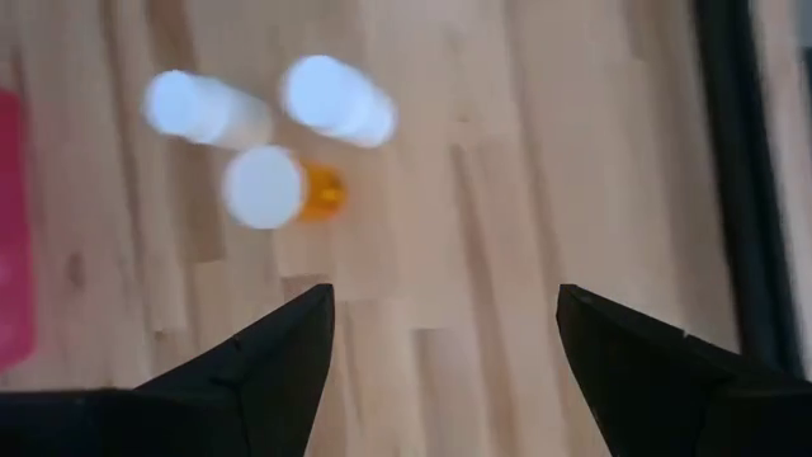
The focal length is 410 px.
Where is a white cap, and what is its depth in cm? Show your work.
Pixel: (263, 182)
Endpoints: (248, 149), (280, 226)
Size in pixels = √((280 - 248)² + (226 - 149)²) = 83 px
True size ≈ 4.5 cm
Depth = focal length × true size / size in pixels = 410 × 4.5 / 83 = 22.2 cm
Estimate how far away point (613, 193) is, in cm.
23.5
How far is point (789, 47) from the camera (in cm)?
20.0
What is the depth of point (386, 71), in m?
0.267
